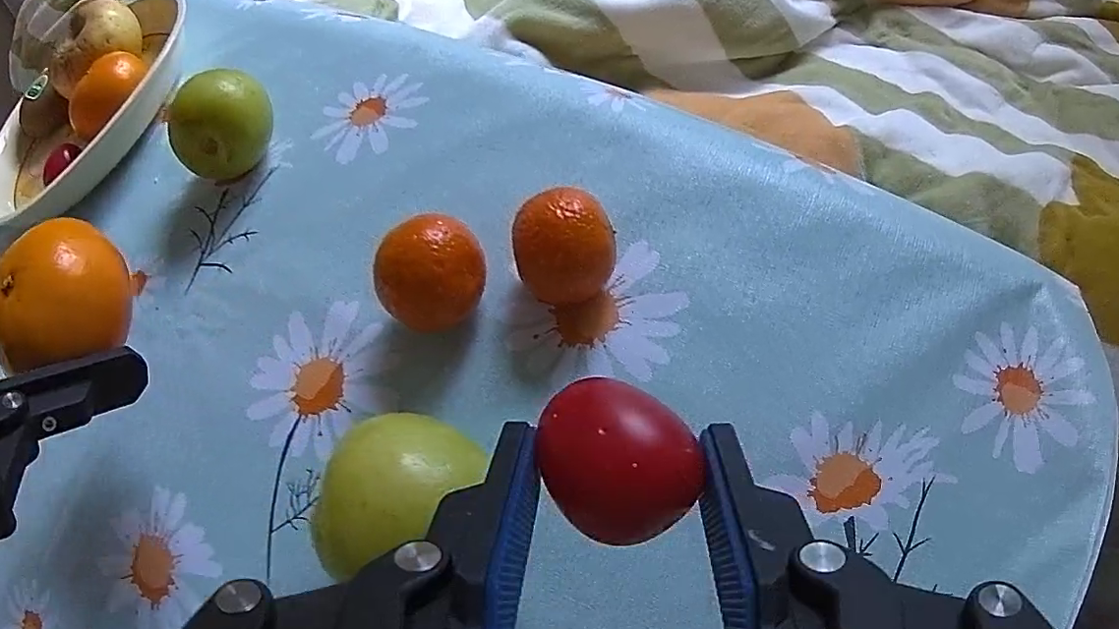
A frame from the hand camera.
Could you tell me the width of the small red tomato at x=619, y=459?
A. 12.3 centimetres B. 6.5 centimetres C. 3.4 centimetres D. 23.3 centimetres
C
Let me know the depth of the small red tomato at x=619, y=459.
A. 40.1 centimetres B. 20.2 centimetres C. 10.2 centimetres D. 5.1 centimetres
C
